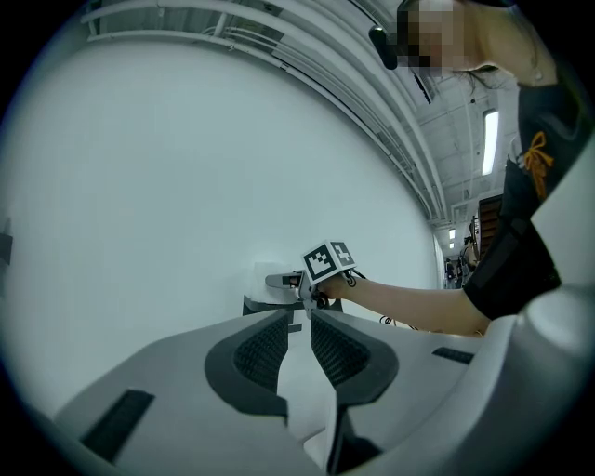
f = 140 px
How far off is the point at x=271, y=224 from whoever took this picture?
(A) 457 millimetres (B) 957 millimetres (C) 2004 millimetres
A
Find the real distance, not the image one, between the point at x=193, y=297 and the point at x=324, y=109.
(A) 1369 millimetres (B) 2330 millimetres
A
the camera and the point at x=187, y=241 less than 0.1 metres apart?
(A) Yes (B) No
B
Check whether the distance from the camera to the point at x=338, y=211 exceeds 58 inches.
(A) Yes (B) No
B
